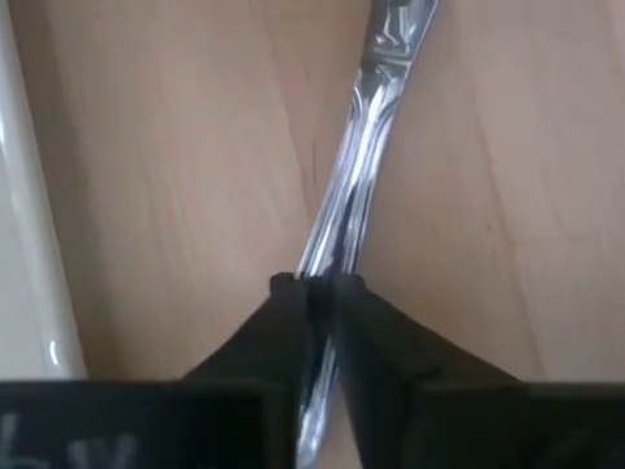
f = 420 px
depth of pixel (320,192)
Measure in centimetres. roughly 9.2 centimetres
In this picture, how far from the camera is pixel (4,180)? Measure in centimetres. roughly 10.8 centimetres
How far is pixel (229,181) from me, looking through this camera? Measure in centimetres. roughly 9.7 centimetres
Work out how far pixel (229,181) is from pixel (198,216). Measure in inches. roughly 0.4 inches
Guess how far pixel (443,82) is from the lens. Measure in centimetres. roughly 8.8 centimetres
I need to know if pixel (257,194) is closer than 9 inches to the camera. yes
